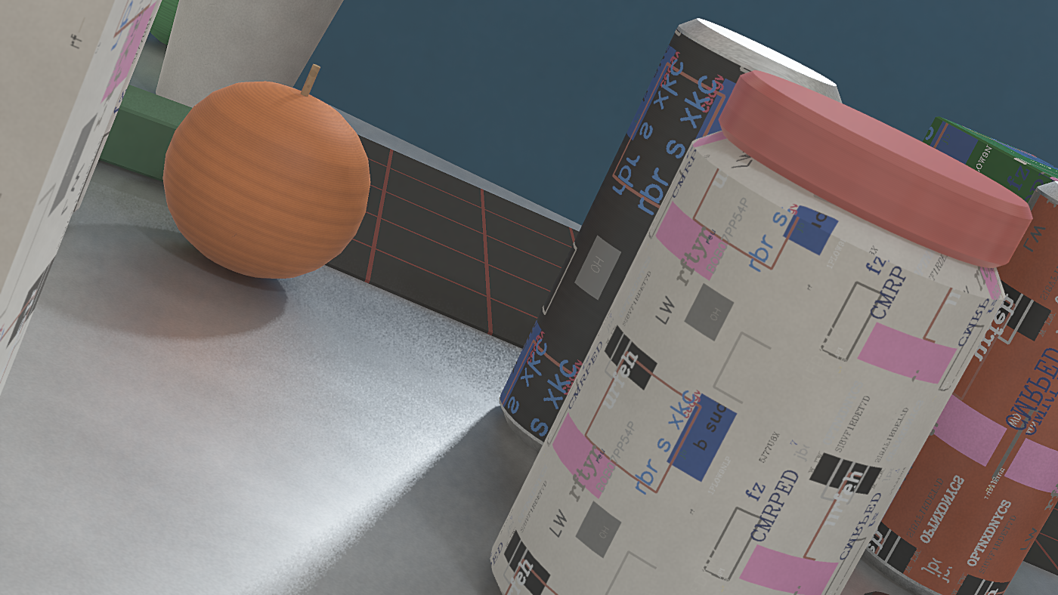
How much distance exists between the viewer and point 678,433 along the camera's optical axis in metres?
0.359

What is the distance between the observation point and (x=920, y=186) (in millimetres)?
342

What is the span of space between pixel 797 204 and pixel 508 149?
85.9 cm

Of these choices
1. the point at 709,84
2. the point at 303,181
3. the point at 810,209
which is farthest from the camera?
the point at 303,181

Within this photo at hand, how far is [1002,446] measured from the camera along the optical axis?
0.519m

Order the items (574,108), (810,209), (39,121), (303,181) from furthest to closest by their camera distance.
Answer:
(574,108) → (303,181) → (810,209) → (39,121)

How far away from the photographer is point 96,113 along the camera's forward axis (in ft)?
1.017

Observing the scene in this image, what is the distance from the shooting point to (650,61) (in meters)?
1.174

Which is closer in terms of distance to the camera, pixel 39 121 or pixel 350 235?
pixel 39 121

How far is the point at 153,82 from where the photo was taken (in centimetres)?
71.8

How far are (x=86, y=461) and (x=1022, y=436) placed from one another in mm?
289

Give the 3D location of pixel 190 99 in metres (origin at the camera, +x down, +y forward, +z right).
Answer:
(-0.080, 0.682, -0.137)

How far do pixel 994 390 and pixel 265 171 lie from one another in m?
0.232

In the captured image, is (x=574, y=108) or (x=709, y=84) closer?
(x=709, y=84)

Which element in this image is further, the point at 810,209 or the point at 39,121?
the point at 810,209

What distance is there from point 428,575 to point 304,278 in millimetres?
189

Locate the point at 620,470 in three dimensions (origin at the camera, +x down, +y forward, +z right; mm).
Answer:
(38, 366, 20)

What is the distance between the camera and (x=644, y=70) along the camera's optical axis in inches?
46.30

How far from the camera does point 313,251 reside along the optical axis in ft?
1.702

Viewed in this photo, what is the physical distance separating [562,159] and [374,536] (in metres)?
0.814

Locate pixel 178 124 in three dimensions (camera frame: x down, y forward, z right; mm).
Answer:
(-60, 583, -121)

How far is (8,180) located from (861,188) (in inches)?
6.59

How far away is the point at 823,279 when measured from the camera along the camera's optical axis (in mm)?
345
